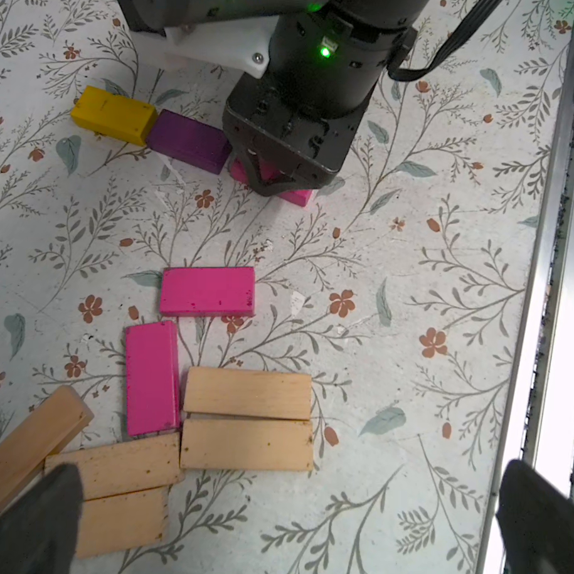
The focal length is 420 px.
[request] Picture-wise, does getting the magenta block at pixel x=196, y=290 to the purple block at pixel x=184, y=138 require moving it down or up?
a: down b: up
[reply] b: up
[request] Considering only the image's vertical axis, to reach the magenta block at pixel x=196, y=290, which way does the yellow block at pixel x=121, y=117 need to move?
a: down b: up
[reply] a: down
[request] Estimate the width of the magenta block at pixel x=196, y=290: is it above 6 cm?
a: No b: Yes
[reply] a: No
[request] Pick right or left: which way should the purple block at pixel x=184, y=138 move to be centred horizontally in this photo?
a: right b: left
[reply] a: right
